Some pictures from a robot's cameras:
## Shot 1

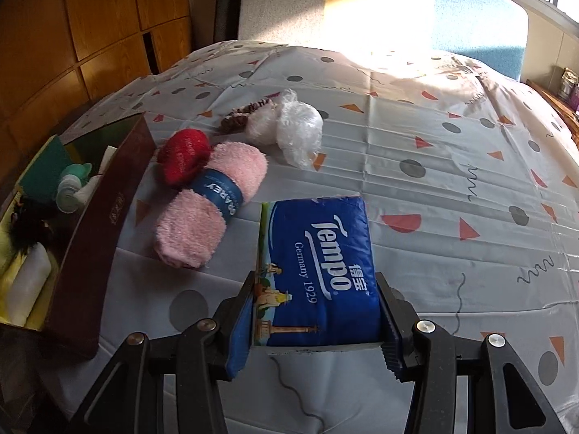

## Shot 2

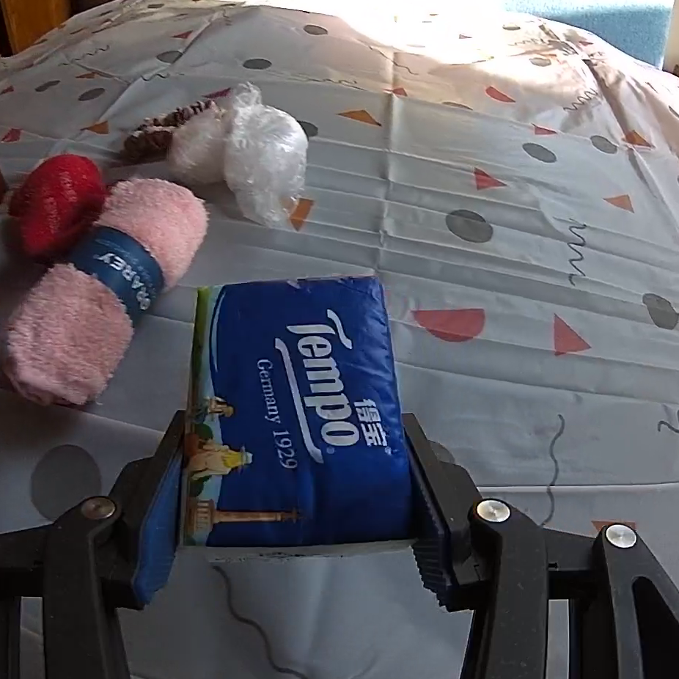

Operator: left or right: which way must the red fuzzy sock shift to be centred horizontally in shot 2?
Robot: right
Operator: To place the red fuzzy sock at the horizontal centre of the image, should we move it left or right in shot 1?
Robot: right
